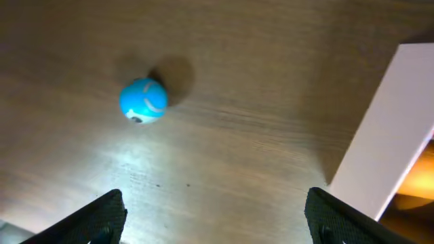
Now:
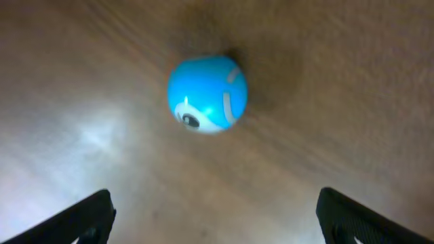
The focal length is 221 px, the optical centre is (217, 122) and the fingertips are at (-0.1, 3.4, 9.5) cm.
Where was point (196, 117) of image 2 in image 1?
[139, 116]
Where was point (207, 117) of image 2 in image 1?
[143, 114]
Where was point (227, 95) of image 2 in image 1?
[146, 99]
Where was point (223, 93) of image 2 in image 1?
[143, 99]
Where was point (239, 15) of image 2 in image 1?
[148, 49]
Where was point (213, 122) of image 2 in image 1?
[148, 115]
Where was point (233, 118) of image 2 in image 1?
[159, 109]
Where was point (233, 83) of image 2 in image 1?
[148, 91]
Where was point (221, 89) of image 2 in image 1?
[142, 97]
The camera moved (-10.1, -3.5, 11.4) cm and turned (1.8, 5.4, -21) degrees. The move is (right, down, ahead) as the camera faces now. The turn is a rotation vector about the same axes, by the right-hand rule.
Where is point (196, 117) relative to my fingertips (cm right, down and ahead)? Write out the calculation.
In image 1: (139, 116)
Lens distortion: small
Corrected for the turn = (139, 116) rotated by (-1.8, -5.4, 21) degrees = (122, 90)
Shift in x = 122 - 196 = -74 px
Pixels from centre = 122 - 217 = -95 px
Depth = (focal length * move right - pixels from centre * move ahead) / shift = (221 * (-10.1) - (-95) * 11.4) / (-74) = (-2232.1 - (-1083)) / (-74) = -1149.1 / (-74) = 15.5 cm
Right of the camera = (x - centre x) * depth / focal length = (196 - 217) * 15.5 / 221 = -1.5 cm
Down from the camera = (y - centre y) * depth / focal length = (117 - 122) * 15.5 / 221 = -0.4 cm
From the fingertips = (right, down, depth) - fingertips = (-1.5, -0.4, 15.5) - (-0.1, 3.4, 9.5) = (-1.4, -3.8, 6.0) cm
Would closing now pinch that exact spot? no
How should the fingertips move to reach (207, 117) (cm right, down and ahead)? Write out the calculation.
In image 1: (143, 114)
Lens distortion: small
Corrected for the turn = (143, 114) rotated by (-1.8, -5.4, 21) degrees = (127, 90)
Shift in x = 127 - 207 = -80 px
Pixels from centre = 127 - 217 = -90 px
Depth = (focal length * move right - pixels from centre * move ahead) / shift = (221 * (-10.1) - (-90) * 11.4) / (-80) = (-2232.1 - (-1026)) / (-80) = -1206.1 / (-80) = 15.1 cm
Right of the camera = (x - centre x) * depth / focal length = (207 - 217) * 15.1 / 221 = -0.7 cm
Down from the camera = (y - centre y) * depth / focal length = (117 - 122) * 15.1 / 221 = -0.3 cm
From the fingertips = (right, down, depth) - fingertips = (-0.7, -0.3, 15.1) - (-0.1, 3.4, 9.5) = (-0.6, -3.7, 5.6) cm
Would closing now pinch that exact spot? no
